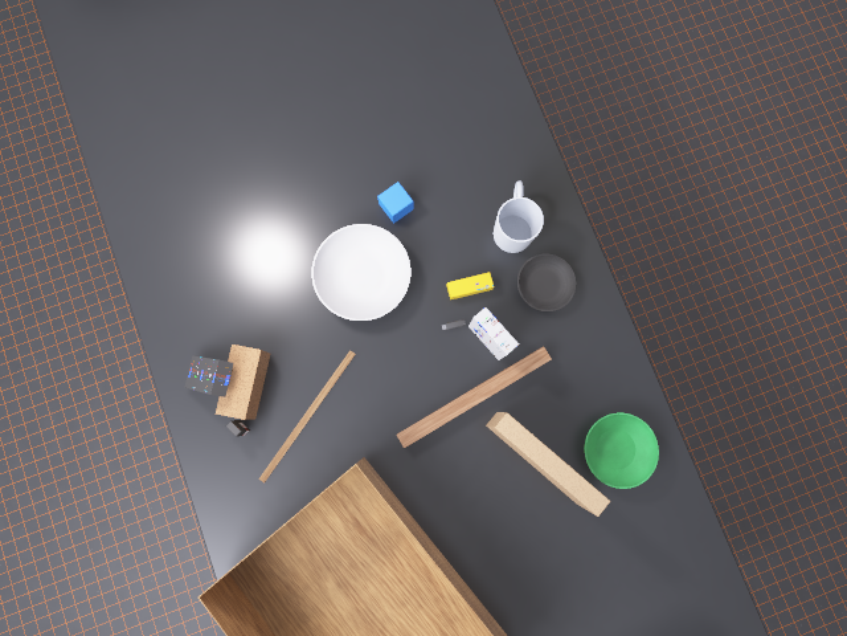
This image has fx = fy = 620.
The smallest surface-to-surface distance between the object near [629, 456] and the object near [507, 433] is 2.2 centimeters.
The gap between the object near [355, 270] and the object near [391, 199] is 2.6 centimeters.
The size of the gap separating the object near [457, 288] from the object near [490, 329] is 4.0 centimeters.
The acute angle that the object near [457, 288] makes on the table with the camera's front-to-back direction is 74 deg.
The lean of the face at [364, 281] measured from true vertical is 90 deg.
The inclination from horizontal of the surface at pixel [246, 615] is 90 deg.
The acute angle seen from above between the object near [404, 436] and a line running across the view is 31 deg.
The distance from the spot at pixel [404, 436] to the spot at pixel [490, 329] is 22.9 centimeters.
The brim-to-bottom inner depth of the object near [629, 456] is 3.0 centimeters.
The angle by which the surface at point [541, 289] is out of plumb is 90 deg.
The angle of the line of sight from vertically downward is 8 deg.
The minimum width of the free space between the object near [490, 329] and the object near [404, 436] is 1.8 centimeters.
